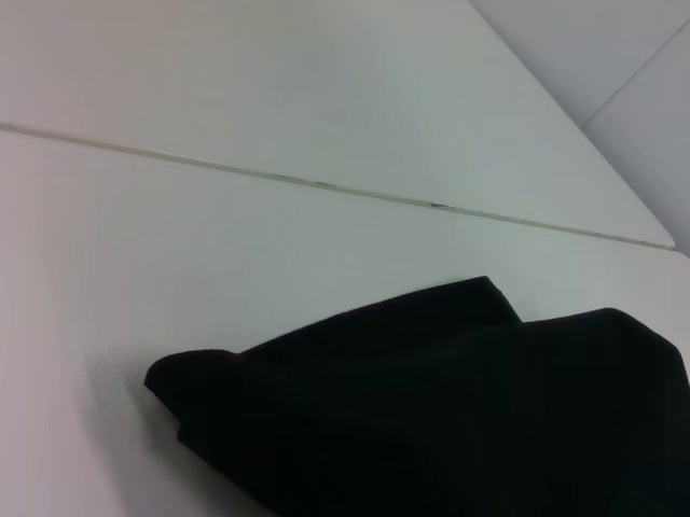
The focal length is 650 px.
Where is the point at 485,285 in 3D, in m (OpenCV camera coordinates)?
(0.091, 0.014, 0.404)

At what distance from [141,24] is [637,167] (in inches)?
26.51

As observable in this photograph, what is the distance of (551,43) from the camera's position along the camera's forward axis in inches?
36.13

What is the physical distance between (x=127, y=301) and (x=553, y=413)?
0.197 m

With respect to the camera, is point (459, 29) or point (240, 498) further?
point (459, 29)

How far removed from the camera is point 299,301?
30.2 cm

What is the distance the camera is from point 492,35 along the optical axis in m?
0.930

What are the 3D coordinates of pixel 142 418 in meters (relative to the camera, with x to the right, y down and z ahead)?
(-0.064, 0.051, 0.216)

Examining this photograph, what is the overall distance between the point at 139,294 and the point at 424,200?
0.249 meters

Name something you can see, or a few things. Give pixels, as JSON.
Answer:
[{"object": "shirt", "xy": [453, 421]}]

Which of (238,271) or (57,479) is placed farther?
(238,271)

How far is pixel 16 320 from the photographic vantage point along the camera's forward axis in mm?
213

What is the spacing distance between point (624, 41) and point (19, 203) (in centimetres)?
81.6

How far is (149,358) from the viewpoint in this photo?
234mm

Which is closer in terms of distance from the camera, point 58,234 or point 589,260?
point 58,234

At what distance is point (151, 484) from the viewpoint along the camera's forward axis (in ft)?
0.664

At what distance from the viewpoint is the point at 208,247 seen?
290mm

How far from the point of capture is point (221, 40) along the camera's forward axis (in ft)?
1.409
